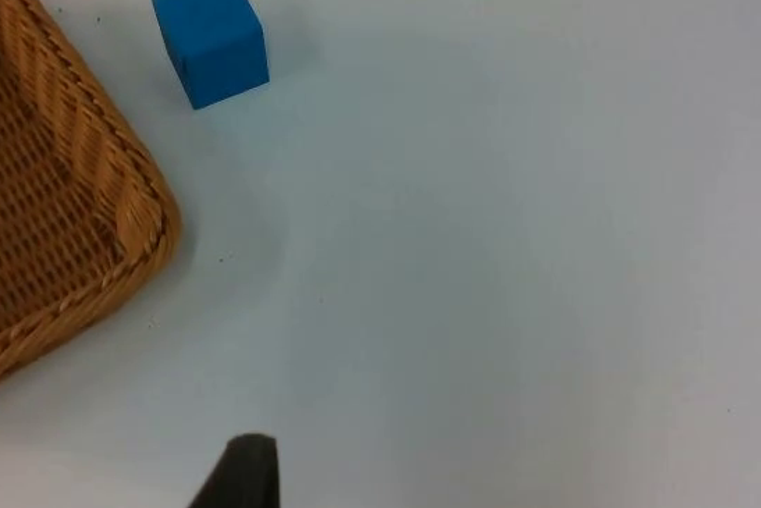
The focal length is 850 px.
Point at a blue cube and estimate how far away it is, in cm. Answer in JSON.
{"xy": [209, 22], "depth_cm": 47.5}
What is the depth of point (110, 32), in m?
0.540
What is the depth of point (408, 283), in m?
0.454
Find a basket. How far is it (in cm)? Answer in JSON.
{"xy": [24, 210], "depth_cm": 47.6}
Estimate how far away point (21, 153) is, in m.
0.491
